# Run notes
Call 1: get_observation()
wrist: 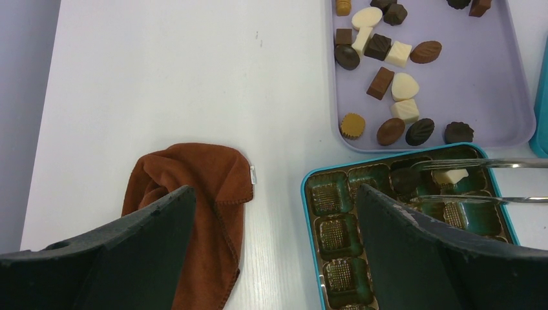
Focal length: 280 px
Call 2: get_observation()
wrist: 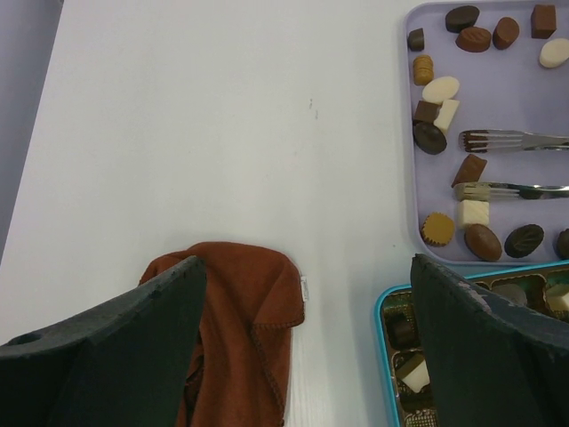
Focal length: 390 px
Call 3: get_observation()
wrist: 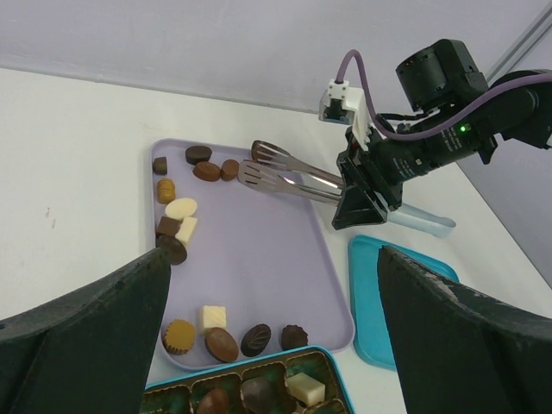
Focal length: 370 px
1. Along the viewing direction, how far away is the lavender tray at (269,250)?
46.3 cm
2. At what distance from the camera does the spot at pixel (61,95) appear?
49.8 cm
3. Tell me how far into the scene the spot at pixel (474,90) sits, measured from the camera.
36.5 cm
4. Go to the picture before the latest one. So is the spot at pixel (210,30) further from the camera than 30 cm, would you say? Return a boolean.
True
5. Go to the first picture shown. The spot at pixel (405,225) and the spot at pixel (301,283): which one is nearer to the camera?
The spot at pixel (405,225)
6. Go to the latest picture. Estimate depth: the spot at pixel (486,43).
75.2 cm
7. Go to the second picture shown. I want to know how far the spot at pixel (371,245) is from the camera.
35.9 cm
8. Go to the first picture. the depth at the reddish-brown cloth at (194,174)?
34.0 cm
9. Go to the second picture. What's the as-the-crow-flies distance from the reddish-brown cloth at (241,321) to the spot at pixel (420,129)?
24.8 cm
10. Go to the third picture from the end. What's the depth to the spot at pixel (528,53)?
34.1 cm
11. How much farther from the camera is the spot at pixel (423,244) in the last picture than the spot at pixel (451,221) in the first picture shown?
30.6 cm
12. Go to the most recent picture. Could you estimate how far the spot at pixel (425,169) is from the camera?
41.1 cm
